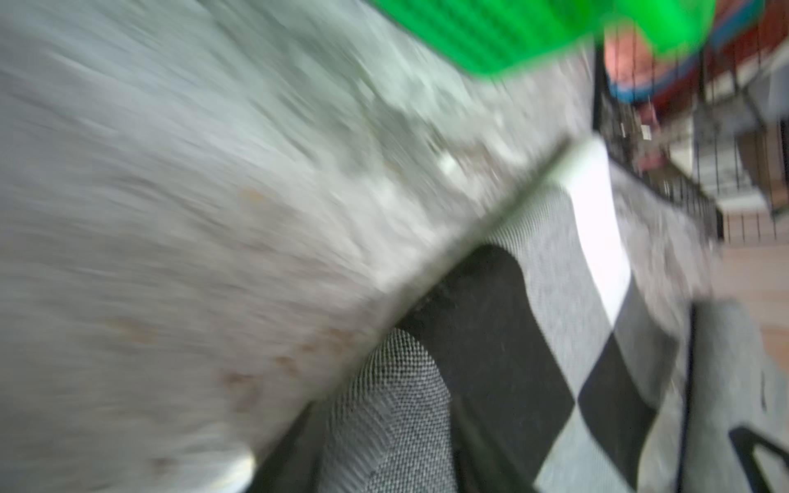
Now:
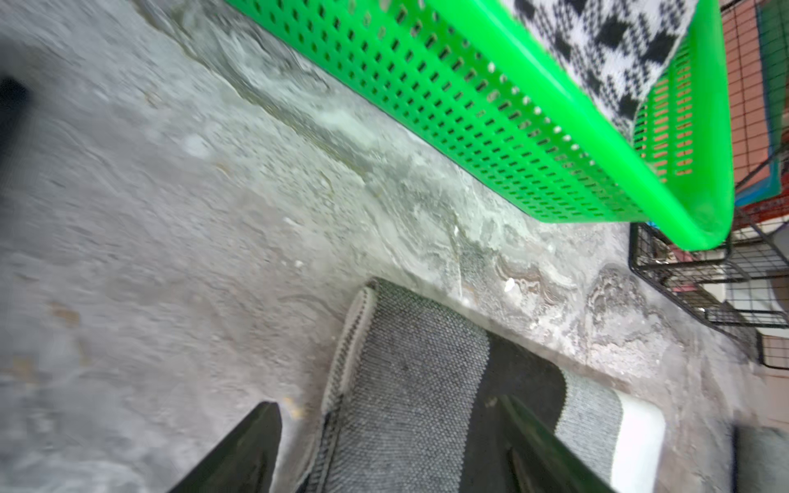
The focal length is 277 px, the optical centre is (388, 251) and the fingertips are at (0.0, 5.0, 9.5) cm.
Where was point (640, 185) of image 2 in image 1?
out of view
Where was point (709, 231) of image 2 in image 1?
[692, 15]
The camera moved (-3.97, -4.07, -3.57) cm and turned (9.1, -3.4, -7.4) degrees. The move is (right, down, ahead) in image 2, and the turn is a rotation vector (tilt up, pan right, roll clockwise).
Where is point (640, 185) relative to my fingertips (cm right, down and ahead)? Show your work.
Same point in image 1: out of view, so can't triangulate
Estimated depth: about 12.0 cm
Right of the camera: about 11.0 cm
Down from the camera: about -2.7 cm
From the fingertips = (right, down, depth) - fingertips = (11.0, -2.7, 12.0) - (0.0, 5.0, 9.5) = (11.0, -7.7, 2.5) cm
Between the fingers? no
